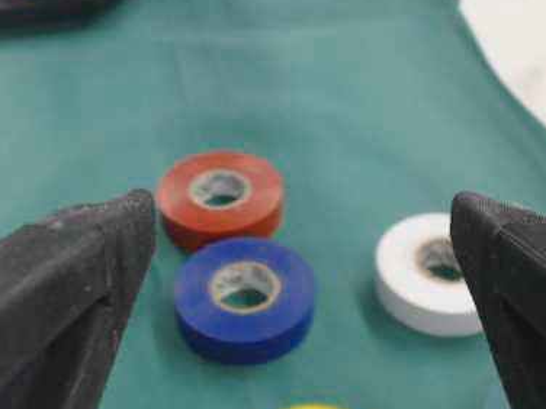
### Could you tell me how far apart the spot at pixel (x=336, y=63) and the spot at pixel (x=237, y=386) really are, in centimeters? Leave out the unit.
30.5

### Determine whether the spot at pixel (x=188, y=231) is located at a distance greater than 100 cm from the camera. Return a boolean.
False

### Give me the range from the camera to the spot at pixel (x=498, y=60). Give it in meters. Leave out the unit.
2.204

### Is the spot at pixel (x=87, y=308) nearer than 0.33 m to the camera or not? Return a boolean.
True

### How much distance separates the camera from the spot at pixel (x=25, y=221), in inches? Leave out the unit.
22.0

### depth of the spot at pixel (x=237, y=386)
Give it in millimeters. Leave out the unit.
466

